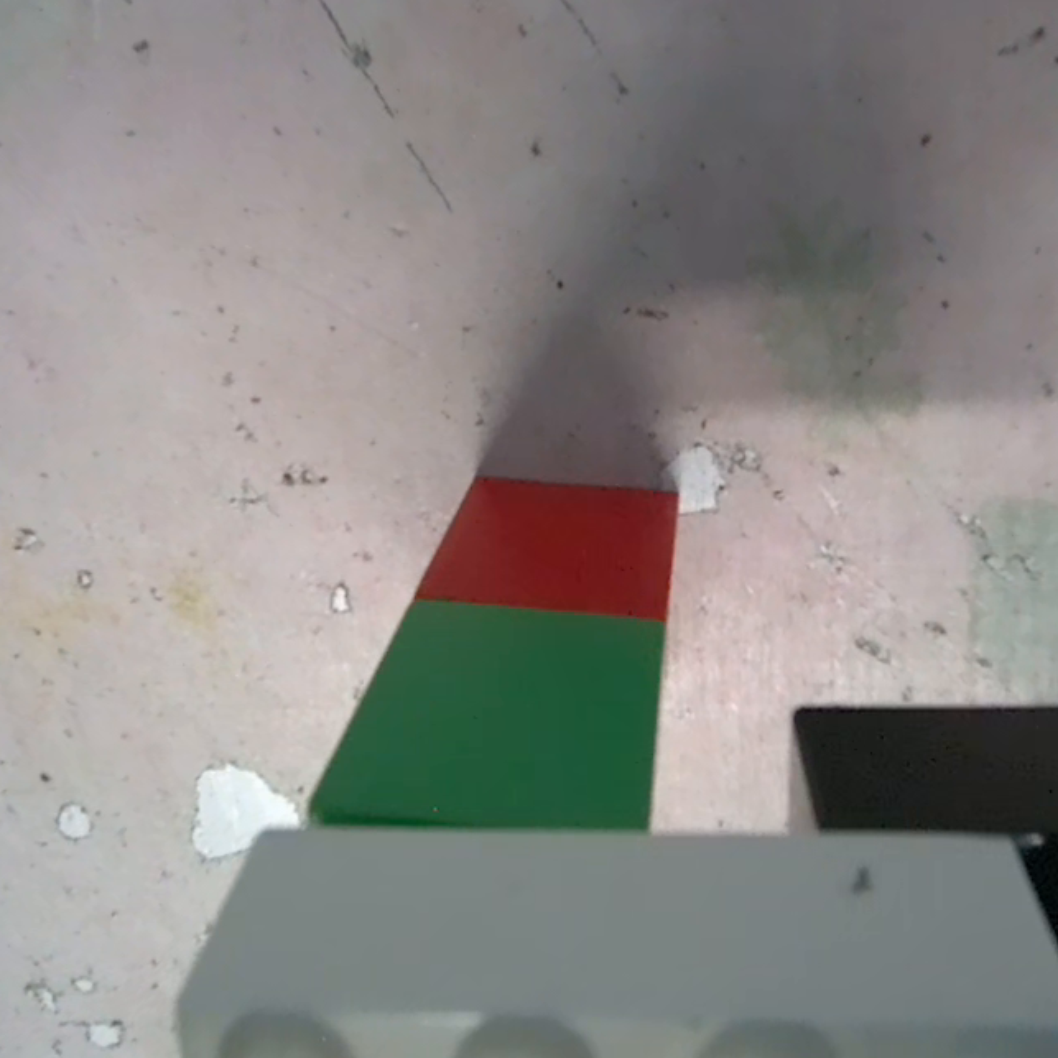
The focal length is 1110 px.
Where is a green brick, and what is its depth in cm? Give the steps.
Location: (505, 716)
Edge pixels: (356, 711), (653, 734)
Apparent size = sqrt((653 - 356)^2 + (734 - 711)^2) = 298 px
Actual size: about 3.2 cm
Distance from the camera = focal length * actual size / apparent size = 1110 * 3.2 / 298 = 11.9 cm
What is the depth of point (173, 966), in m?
0.21
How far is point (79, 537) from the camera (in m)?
0.19
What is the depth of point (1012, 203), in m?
0.15
